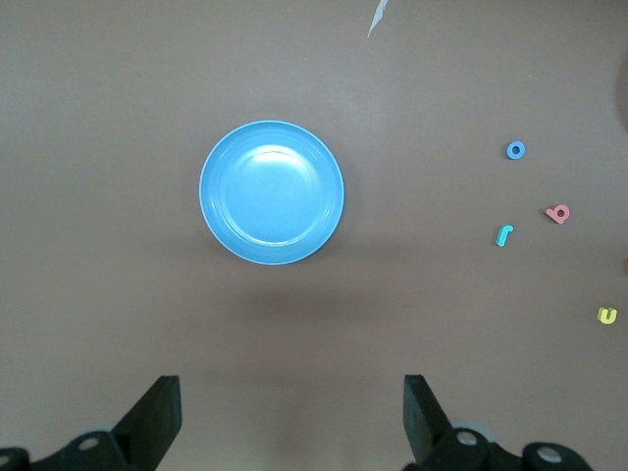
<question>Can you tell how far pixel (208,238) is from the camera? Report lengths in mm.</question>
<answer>about 552 millimeters</answer>
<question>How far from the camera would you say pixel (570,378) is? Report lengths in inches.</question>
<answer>about 23.7 inches</answer>
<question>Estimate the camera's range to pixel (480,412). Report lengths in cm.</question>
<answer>about 61.1 centimeters</answer>
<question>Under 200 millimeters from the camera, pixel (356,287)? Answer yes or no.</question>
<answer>no</answer>
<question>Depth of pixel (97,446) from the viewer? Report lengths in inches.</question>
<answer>about 4.0 inches</answer>
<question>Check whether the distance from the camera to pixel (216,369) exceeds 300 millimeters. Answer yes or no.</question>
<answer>yes</answer>
